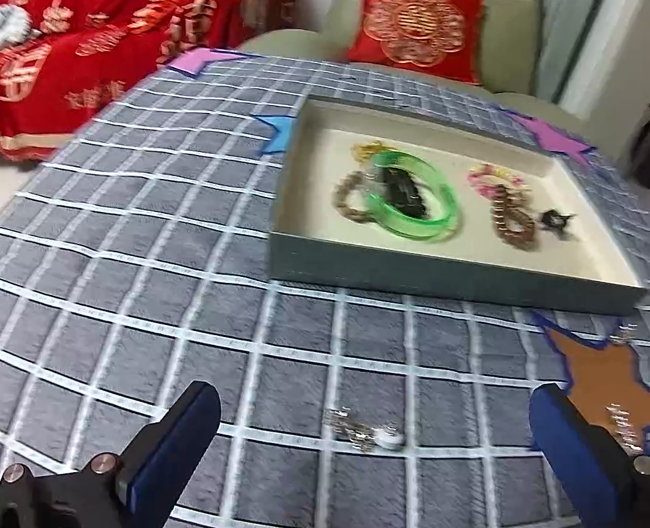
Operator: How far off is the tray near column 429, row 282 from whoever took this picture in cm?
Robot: 20.9
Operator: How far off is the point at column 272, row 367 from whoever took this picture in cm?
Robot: 17.4
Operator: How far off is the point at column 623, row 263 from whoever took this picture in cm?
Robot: 24.3
